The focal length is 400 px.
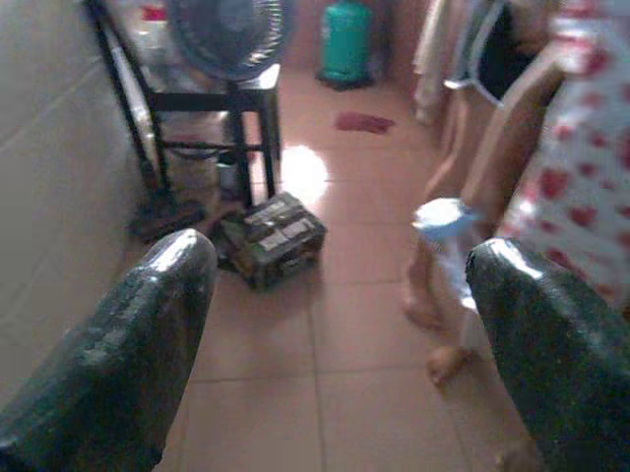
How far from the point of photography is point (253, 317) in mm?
998

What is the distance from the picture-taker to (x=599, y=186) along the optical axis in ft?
1.458

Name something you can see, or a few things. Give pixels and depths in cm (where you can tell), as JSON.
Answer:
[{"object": "dark box", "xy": [277, 237], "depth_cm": 101.9}, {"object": "person", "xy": [492, 129]}, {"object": "red rag", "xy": [363, 120]}, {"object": "black rack", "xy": [198, 98], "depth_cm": 111.1}, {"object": "green cylinder", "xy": [346, 44]}]

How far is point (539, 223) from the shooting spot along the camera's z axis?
1.658ft

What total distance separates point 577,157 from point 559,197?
0.050 m

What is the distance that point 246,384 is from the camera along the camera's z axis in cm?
86.5

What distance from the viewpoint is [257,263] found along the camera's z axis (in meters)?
0.970

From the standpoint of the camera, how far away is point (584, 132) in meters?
0.438

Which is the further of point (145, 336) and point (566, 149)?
point (566, 149)

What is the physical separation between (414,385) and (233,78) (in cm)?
74.2

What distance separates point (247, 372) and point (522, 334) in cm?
87.8

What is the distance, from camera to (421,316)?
39.21 inches

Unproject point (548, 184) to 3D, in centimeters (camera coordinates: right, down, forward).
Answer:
(28.1, -5.7, 48.3)

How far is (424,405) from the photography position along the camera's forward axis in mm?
841

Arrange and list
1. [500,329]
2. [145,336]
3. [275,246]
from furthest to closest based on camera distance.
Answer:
[275,246], [500,329], [145,336]

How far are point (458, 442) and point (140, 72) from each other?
1.181 m

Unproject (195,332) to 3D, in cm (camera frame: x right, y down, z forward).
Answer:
(-2.7, 2.3, 8.9)

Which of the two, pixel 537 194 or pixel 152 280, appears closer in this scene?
pixel 152 280
